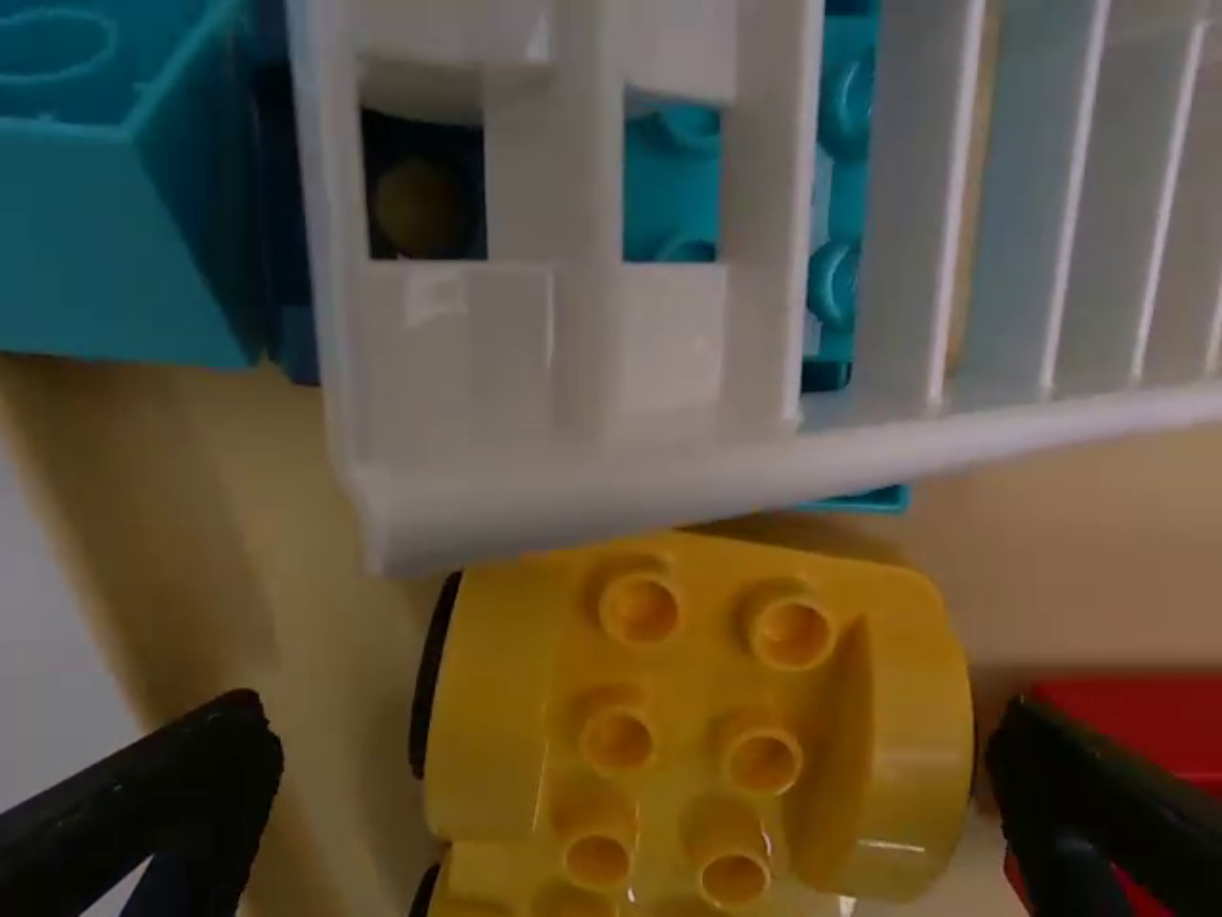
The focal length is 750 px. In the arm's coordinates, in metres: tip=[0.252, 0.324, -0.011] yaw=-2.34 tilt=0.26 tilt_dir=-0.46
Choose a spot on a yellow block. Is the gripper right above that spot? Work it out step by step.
Yellow block: at (684, 721)
Going straight down, the gripper lands at: (631, 736)
Error right in the image ≈ 0.007 m
Error up in the image ≈ 0.007 m
Image right, in the arm's axes = (cos(yaw), sin(yaw)) = (cos(-2.34), sin(-2.34)) = (-0.696, -0.718)
Image up, in the arm's axes = (-sin(yaw), cos(yaw)) = (0.718, -0.696)
Move = error right × image right + error up × image up = 0.007 × (-0.696, -0.718) + 0.007 × (0.718, -0.696) = (0.000, -0.010) m
New position = tip + move = (0.252, 0.324) + (0.000, -0.010) = (0.252, 0.314) m
Distance to move = √(0.000² + (-0.010)²) = 0.010 m
Lined up (within 0.02 m)? 0.010 < 0.02, so yes
